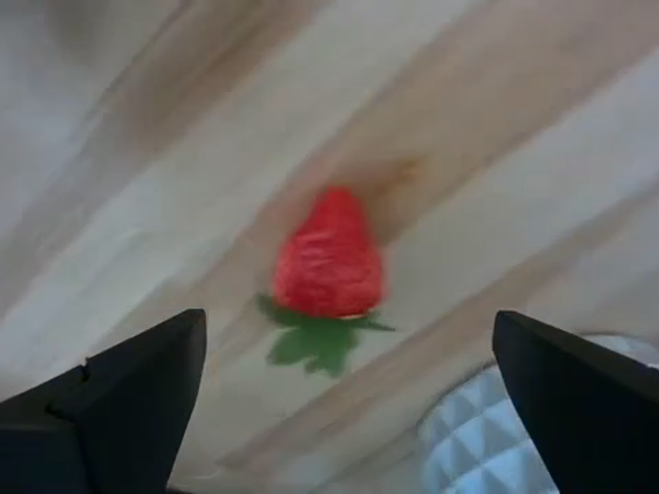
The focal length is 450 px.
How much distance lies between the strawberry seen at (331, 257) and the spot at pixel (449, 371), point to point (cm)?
Looks like 11.1 cm.
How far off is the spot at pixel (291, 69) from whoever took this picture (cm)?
About 10.1 cm.
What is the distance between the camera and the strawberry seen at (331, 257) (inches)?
4.4 in or so.
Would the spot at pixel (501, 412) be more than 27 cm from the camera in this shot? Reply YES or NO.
NO
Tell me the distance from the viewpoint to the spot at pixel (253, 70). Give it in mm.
I'd estimate 100 mm.
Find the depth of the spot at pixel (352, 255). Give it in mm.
It's about 113 mm away.
